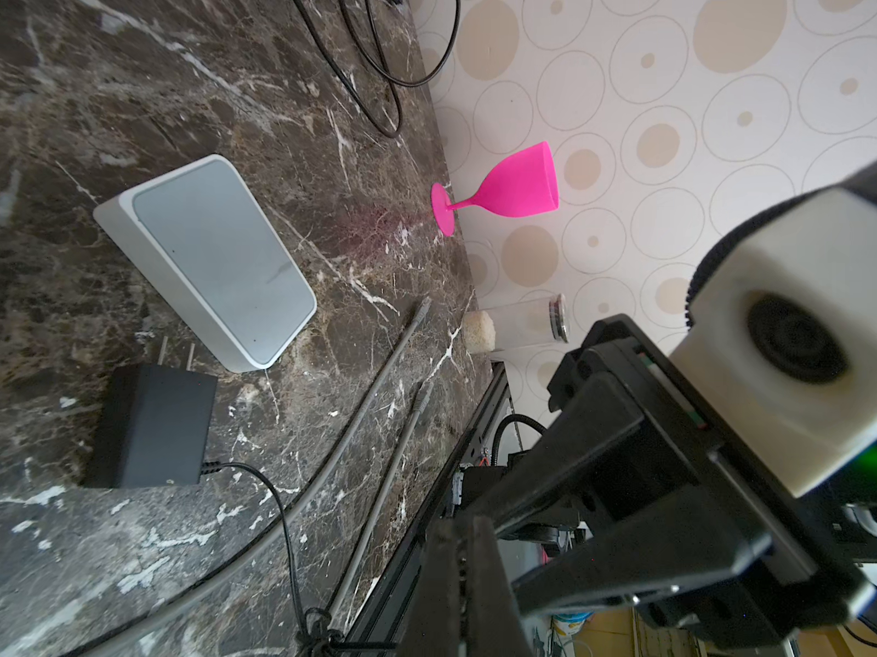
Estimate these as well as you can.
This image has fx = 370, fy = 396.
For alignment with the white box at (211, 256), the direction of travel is left.
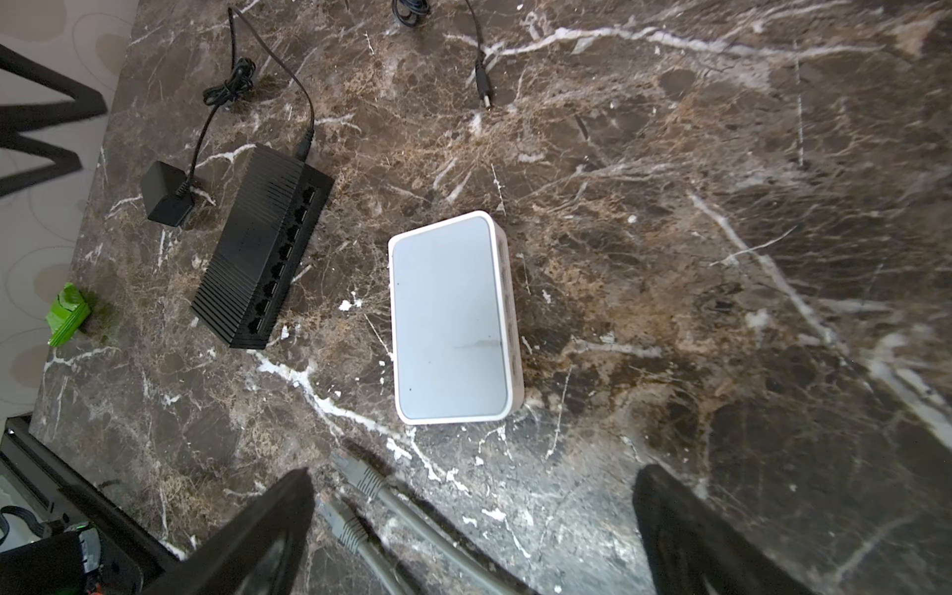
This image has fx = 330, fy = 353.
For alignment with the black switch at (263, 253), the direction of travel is left.
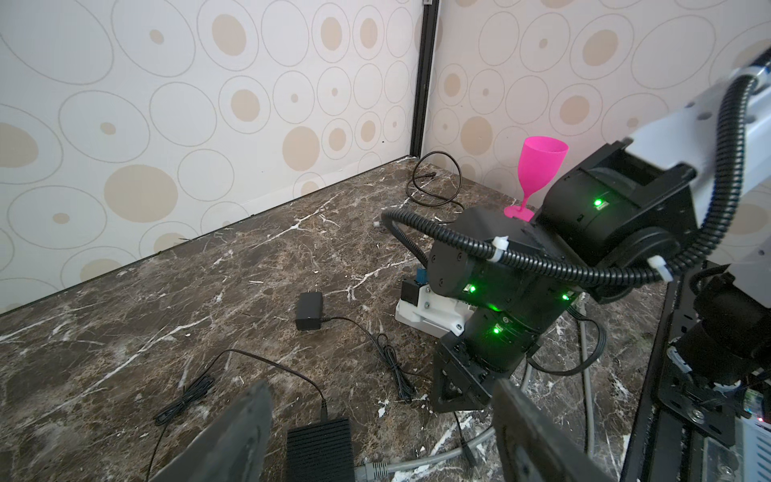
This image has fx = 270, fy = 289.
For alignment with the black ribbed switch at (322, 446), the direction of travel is left.
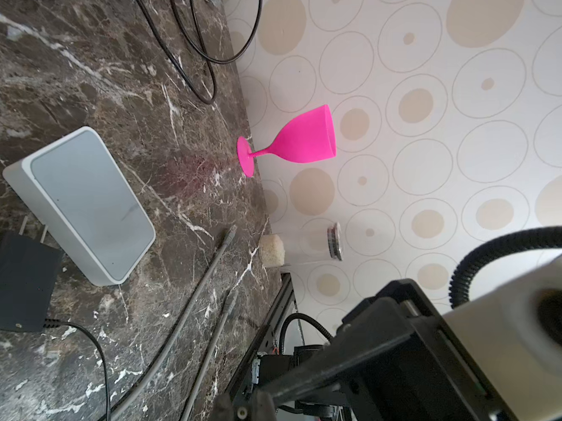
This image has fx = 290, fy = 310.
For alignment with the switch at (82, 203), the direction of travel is left.
